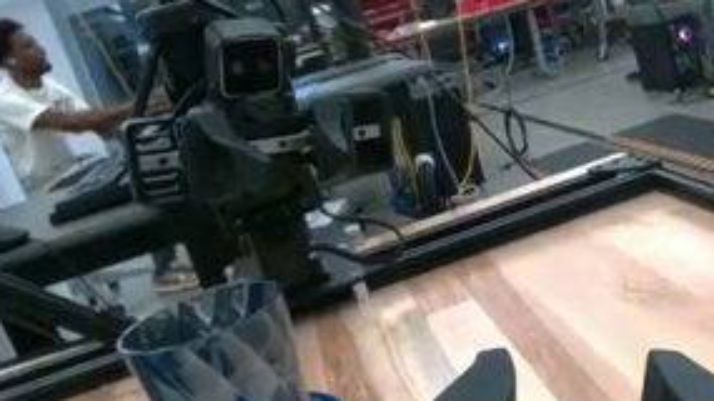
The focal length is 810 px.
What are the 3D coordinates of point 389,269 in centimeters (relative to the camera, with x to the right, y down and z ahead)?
(3.3, 6.5, 76.3)

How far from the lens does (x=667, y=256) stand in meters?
0.588

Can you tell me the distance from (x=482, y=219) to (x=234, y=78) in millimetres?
311

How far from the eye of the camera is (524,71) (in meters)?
4.757

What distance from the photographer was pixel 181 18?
64.0cm

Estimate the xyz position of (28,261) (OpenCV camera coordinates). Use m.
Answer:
(-0.414, 0.081, 1.124)

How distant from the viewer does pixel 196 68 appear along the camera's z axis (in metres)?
0.653

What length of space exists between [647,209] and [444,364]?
0.875ft

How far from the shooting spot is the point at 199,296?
19.09 inches

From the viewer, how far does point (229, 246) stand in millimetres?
854

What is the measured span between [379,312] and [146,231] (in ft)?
1.781

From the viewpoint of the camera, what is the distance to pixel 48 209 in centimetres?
130.4

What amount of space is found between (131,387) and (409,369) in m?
0.270

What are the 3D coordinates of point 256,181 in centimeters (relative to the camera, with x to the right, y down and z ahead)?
(-6.8, -1.2, 59.8)

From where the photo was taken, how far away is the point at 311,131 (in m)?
0.624

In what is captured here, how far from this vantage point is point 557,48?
475.0 centimetres
